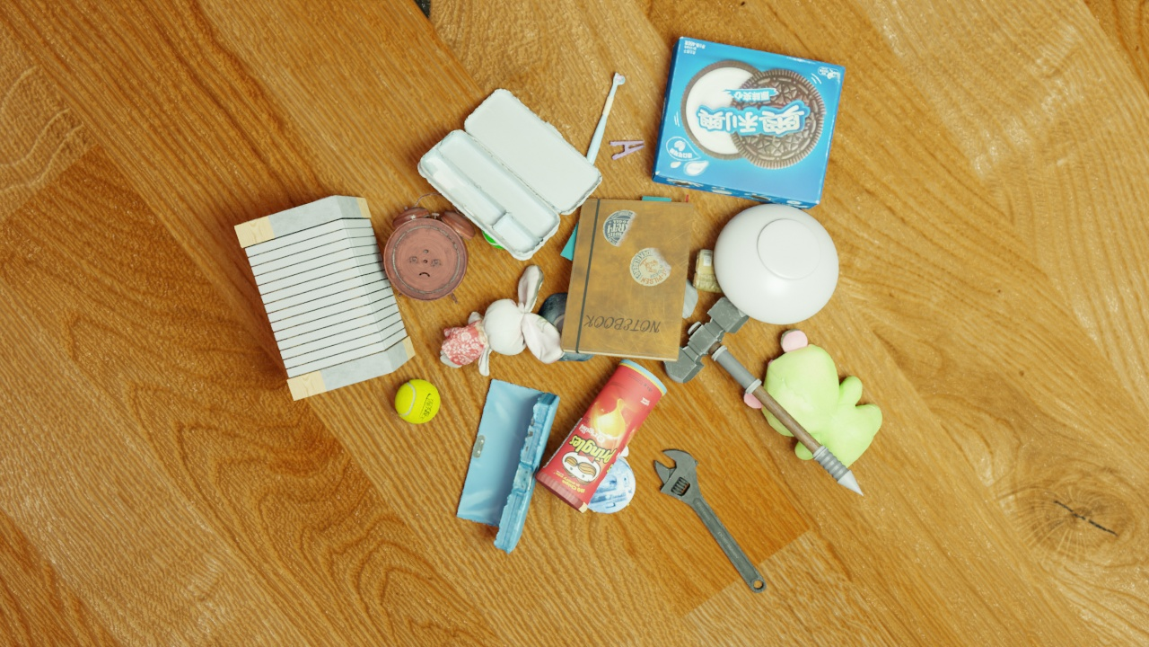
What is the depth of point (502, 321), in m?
1.16
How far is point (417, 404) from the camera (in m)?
1.19
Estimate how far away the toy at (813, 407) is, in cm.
119.7
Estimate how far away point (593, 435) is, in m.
1.14
